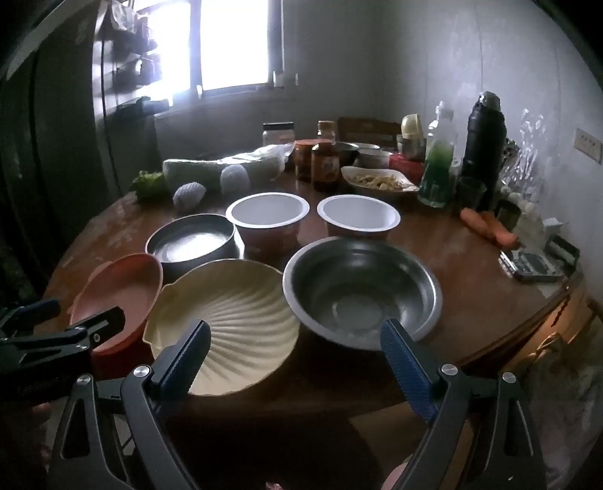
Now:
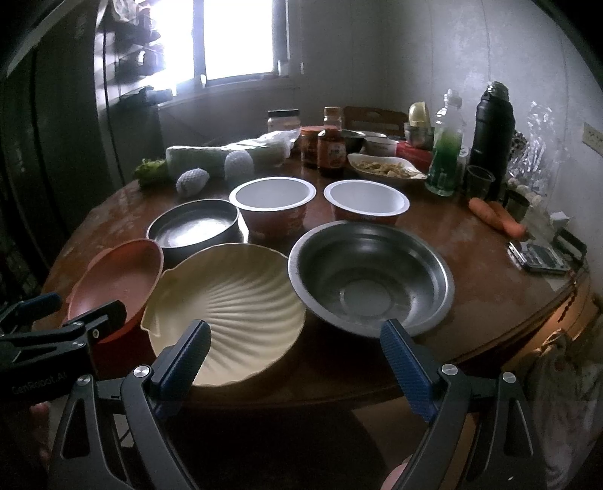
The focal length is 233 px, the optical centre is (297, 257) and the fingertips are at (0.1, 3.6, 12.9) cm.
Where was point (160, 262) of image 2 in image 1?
[160, 277]
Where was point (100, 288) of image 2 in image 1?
[101, 300]
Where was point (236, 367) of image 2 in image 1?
[235, 378]
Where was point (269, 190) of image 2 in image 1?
[264, 206]
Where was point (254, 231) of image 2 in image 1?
[250, 247]
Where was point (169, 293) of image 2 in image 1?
[169, 307]
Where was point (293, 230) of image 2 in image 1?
[288, 246]
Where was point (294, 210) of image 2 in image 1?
[288, 226]
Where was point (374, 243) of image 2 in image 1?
[365, 258]
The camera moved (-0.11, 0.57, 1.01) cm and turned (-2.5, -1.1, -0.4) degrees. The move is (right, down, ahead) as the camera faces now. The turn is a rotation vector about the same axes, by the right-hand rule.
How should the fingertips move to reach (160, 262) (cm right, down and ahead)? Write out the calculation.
Same point in image 1: (160, 277)
Lens distortion: too large to triangulate
Depth ≈ 21.5 cm
Right of the camera ≈ -14.4 cm
Down from the camera ≈ 0.5 cm
Offset = (right, down, depth) - fingertips = (-14.4, 0.5, 21.5) - (0.1, 3.6, 12.9) = (-14.5, -3.1, 8.6) cm
Between the fingers? no
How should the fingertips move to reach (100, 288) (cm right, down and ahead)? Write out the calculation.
Same point in image 1: (101, 300)
Lens distortion: too large to triangulate
Depth ≈ 21.1 cm
Right of the camera ≈ -24.5 cm
Down from the camera ≈ 3.8 cm
Offset = (right, down, depth) - fingertips = (-24.5, 3.8, 21.1) - (0.1, 3.6, 12.9) = (-24.6, 0.2, 8.2) cm
Between the fingers? no
